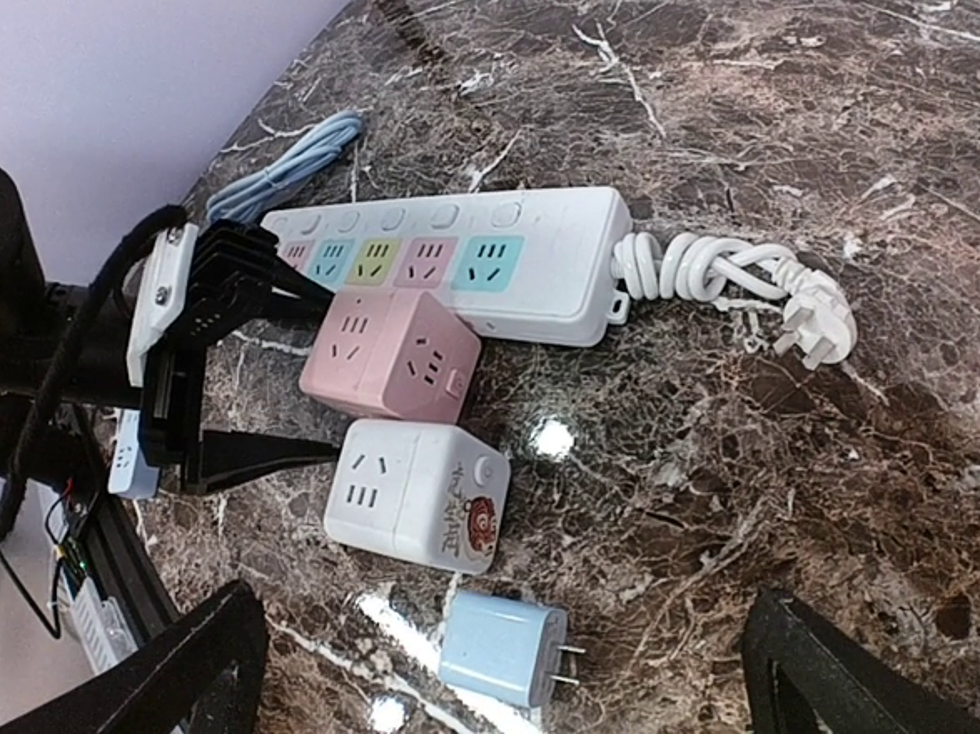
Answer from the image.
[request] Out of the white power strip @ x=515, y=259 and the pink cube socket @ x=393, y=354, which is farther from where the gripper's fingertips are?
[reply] the white power strip
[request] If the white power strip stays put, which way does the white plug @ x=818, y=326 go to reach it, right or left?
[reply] left
